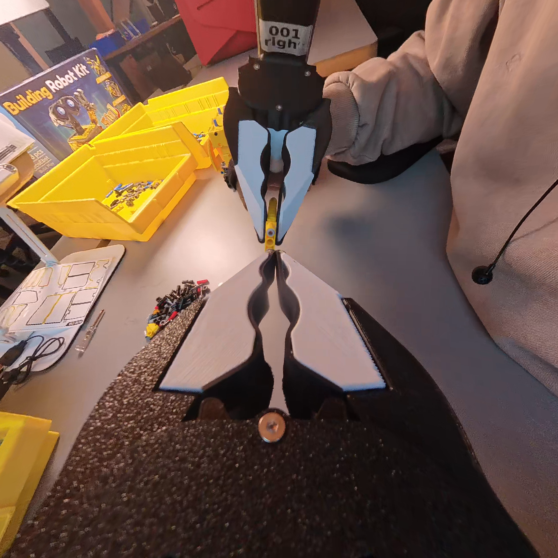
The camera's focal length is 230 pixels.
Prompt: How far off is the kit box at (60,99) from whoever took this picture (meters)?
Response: 0.502 meters

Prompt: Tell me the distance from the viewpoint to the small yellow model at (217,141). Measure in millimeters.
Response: 368 millimeters

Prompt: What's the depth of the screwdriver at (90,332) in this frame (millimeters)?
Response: 323 millimeters

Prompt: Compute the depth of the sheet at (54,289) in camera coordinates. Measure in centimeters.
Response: 38.6 centimeters

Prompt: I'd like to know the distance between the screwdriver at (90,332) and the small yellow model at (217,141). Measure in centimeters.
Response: 33.5 centimeters

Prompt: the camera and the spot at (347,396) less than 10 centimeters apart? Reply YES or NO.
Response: YES

